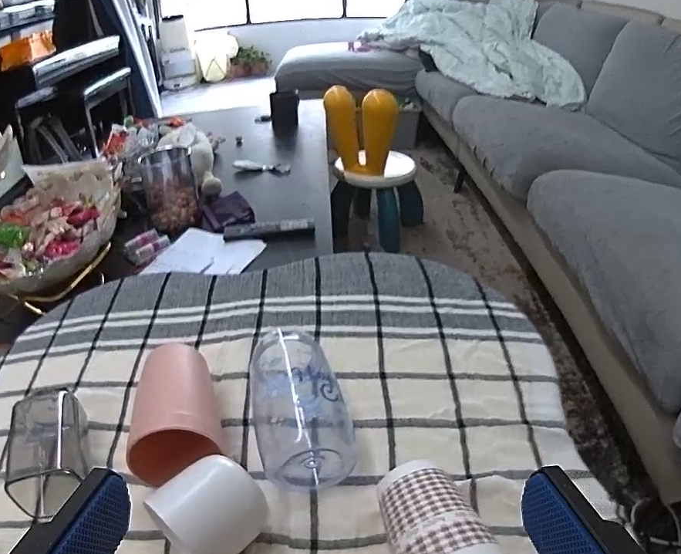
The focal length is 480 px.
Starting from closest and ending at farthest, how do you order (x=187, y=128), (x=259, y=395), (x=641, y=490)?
(x=259, y=395) → (x=641, y=490) → (x=187, y=128)

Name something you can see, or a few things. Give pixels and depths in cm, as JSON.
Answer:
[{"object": "paper cup", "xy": [443, 539], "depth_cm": 23.2}, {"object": "white cup", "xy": [208, 513], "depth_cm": 25.4}]

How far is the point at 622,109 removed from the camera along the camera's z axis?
57.58 inches

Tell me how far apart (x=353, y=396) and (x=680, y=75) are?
1.594m

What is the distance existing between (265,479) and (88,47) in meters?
2.926

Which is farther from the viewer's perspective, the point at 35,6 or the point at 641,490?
the point at 35,6

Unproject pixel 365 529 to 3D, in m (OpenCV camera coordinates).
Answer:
(0.019, 0.176, 0.300)

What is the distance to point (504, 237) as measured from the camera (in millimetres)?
1609

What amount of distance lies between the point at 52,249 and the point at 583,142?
1383 mm

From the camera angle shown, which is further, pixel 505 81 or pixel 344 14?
pixel 344 14

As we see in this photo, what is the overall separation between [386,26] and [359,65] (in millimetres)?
682

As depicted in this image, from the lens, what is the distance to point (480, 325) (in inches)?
18.63

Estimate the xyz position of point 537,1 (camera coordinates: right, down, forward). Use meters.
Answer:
(1.112, -1.599, 2.217)

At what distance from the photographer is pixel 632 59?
4.679ft

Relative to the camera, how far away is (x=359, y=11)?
4.169m

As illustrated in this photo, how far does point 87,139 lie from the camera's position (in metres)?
2.388

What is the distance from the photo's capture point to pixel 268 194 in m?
0.962

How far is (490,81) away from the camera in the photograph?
1.769 m
